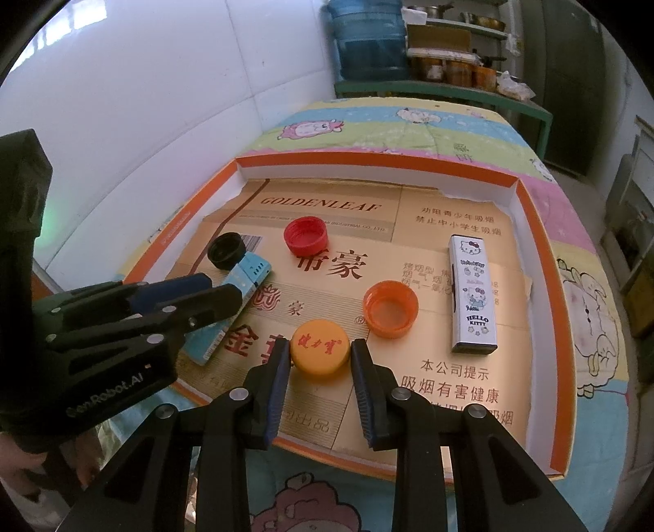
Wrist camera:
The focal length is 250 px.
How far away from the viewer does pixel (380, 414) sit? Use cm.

6.8 centimeters

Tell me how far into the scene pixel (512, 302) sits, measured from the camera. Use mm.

127 millimeters

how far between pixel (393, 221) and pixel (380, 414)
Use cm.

15.2 centimeters

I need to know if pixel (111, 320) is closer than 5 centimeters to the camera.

no

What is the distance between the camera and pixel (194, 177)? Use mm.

313 millimeters

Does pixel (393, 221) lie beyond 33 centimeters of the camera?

no

